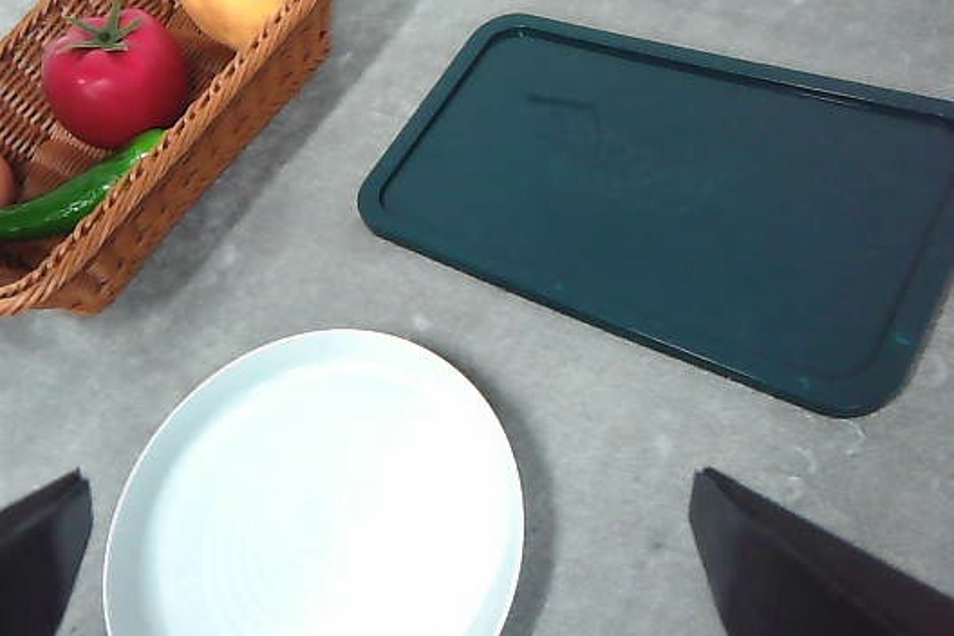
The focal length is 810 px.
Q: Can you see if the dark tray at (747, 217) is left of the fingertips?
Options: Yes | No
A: No
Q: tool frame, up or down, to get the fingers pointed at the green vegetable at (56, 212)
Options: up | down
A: down
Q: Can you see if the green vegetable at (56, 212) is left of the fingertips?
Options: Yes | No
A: Yes
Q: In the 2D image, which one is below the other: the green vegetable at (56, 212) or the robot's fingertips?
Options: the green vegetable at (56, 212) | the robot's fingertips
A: the robot's fingertips
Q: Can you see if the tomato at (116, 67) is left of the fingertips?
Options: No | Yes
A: Yes
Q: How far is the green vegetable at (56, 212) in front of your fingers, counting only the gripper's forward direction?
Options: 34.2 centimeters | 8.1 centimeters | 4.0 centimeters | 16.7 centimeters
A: 34.2 centimeters
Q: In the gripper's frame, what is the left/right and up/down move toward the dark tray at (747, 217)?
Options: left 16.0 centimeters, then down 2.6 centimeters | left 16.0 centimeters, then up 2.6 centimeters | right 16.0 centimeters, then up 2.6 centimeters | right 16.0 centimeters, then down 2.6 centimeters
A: right 16.0 centimeters, then down 2.6 centimeters
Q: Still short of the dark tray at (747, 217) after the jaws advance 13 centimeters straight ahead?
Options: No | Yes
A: Yes
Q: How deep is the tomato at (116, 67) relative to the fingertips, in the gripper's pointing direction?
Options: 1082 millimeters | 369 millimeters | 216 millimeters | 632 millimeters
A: 369 millimeters
